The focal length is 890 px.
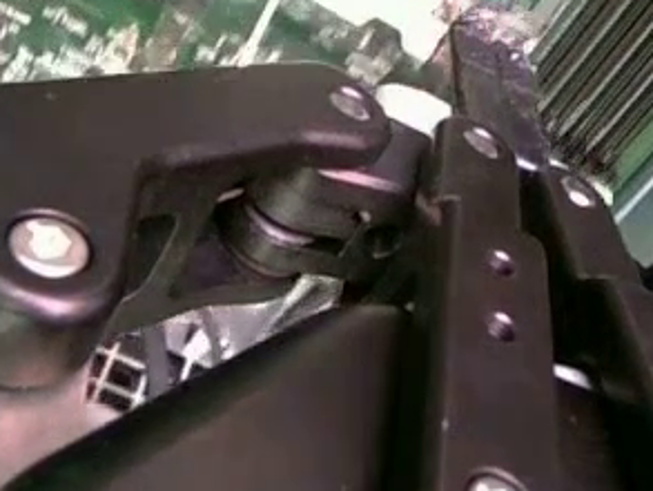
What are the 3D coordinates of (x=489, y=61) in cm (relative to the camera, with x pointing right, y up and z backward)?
(2.8, 3.1, -14.7)

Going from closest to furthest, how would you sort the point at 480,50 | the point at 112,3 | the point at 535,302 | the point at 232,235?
the point at 535,302
the point at 232,235
the point at 480,50
the point at 112,3

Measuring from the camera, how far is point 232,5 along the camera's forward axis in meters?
0.24

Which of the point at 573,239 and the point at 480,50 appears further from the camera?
the point at 480,50

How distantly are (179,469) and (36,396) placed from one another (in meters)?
0.02

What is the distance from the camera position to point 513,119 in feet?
0.44

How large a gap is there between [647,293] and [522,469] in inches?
1.55

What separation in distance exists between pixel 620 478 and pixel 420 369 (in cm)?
2.3

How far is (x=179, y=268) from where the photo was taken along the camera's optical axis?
0.10 m

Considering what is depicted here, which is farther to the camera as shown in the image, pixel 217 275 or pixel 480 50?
pixel 480 50

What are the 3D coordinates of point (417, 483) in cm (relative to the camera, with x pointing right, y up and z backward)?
(0.7, -1.7, -6.5)

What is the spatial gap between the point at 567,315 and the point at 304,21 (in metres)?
0.16

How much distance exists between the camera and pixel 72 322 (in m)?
0.07

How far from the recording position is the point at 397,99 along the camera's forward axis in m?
0.14

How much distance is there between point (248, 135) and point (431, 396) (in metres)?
0.04

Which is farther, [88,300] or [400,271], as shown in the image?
[400,271]

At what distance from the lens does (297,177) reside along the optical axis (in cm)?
10.6

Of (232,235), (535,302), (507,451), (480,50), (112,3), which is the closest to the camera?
(507,451)

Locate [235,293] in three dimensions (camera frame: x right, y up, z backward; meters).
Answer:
(-0.011, -0.006, -0.109)

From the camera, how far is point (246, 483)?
2.62 inches

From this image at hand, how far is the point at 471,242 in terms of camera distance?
9.4 centimetres

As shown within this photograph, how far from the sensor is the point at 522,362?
8.0 centimetres
